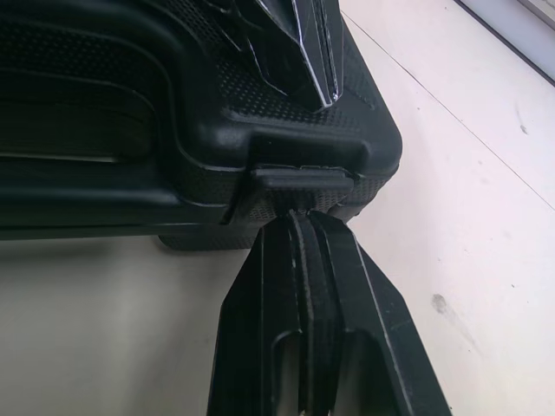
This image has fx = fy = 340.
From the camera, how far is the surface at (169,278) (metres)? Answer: 0.109 metres
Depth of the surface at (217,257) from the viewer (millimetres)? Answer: 119 millimetres
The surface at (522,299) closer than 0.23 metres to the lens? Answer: Yes
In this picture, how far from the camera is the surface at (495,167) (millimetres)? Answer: 238 millimetres
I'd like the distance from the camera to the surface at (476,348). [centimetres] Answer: 14.5 centimetres
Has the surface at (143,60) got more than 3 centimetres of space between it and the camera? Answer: Yes
